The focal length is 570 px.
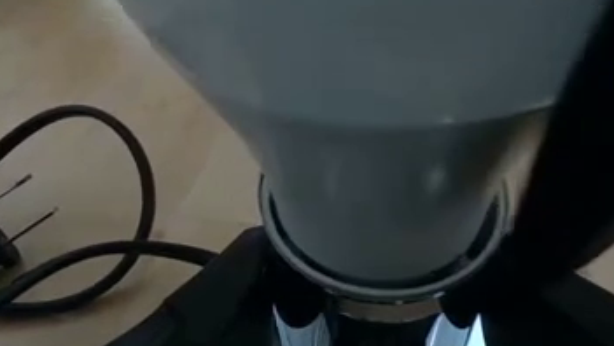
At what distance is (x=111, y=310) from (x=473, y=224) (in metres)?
0.124

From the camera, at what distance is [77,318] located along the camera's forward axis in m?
0.164

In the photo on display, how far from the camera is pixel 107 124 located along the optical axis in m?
0.222

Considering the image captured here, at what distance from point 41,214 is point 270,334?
0.425 ft

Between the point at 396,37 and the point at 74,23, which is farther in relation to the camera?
the point at 74,23

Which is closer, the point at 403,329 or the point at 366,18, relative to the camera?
the point at 366,18

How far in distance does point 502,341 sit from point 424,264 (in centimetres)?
2.2

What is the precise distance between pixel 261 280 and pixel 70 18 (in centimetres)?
24.1

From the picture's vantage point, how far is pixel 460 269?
0.275 feet

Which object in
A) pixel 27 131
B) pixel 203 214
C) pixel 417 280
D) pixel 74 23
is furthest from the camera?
pixel 74 23

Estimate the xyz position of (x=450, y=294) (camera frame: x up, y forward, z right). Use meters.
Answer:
(-0.018, 0.086, 0.022)

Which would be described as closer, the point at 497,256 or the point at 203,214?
the point at 497,256

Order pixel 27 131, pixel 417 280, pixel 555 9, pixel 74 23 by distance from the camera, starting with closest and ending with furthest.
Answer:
1. pixel 555 9
2. pixel 417 280
3. pixel 27 131
4. pixel 74 23

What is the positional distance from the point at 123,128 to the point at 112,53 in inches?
2.22

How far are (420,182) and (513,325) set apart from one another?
3.7cm

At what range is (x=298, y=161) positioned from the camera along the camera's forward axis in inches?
2.53

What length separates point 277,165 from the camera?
0.225ft

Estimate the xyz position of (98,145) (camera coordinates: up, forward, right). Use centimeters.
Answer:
(1.0, 21.4, -7.8)

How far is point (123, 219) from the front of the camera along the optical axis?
0.621 feet

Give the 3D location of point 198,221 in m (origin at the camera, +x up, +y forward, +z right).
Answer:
(-0.016, 0.187, -0.035)

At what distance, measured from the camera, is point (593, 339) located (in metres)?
0.065

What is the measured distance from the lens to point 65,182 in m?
0.201

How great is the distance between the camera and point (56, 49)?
25.9 cm
